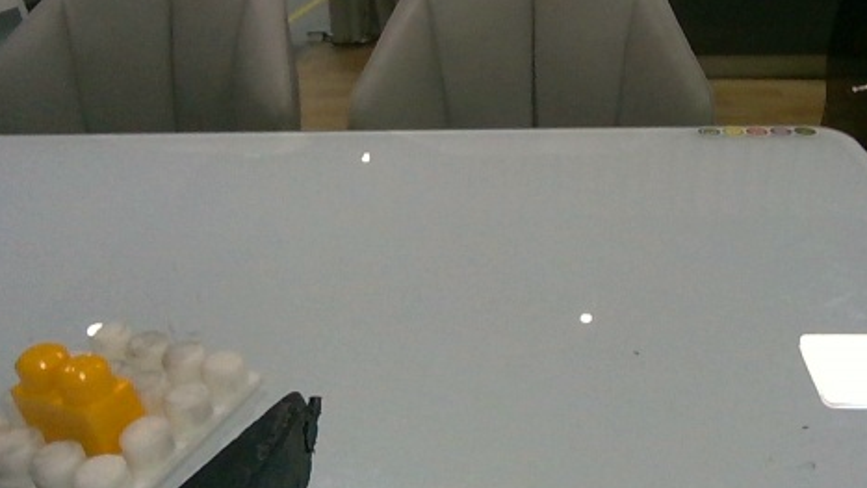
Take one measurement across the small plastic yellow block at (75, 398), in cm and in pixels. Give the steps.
Physical size ≈ 4.7 cm
Opposite edges: (62, 438), (91, 355)
Size in pixels = √((91 − 62)² + (438 − 355)²) = 88 px
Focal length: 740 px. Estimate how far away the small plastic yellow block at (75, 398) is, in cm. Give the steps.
Distance from the camera = focal length × physical size ÷ size in pixels = 740 × 4.7 ÷ 88 = 39.5 cm
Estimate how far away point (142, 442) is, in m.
0.41
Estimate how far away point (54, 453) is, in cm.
40.4
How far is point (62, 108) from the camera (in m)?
1.05
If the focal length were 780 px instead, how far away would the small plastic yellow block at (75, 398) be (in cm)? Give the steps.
Distance from the camera = focal length × physical size ÷ size in pixels = 780 × 4.7 ÷ 88 = 41.7 cm
